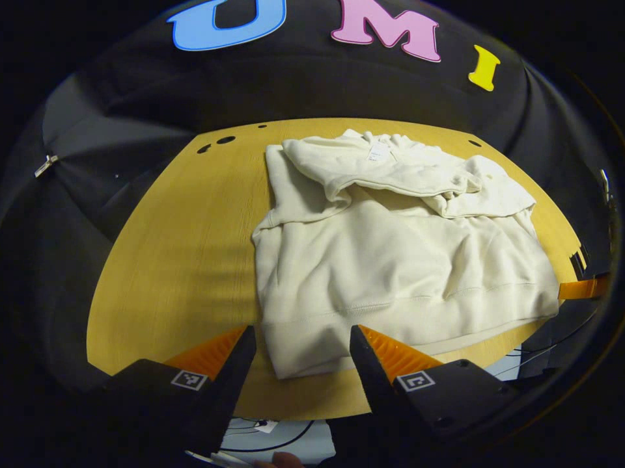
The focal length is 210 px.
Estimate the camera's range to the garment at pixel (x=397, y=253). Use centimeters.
18.1cm

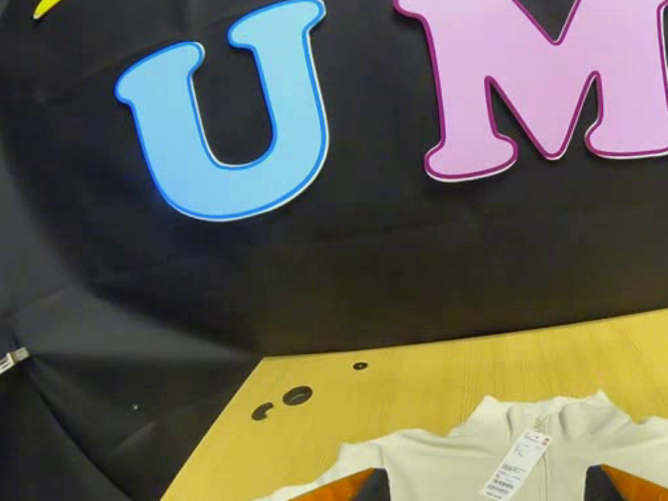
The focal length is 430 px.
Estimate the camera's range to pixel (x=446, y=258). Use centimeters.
58.4cm

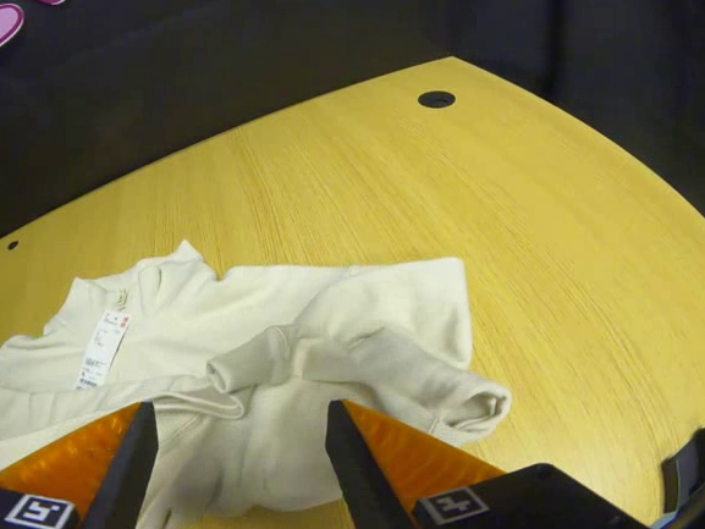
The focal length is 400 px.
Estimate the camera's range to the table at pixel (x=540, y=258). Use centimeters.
33.3cm

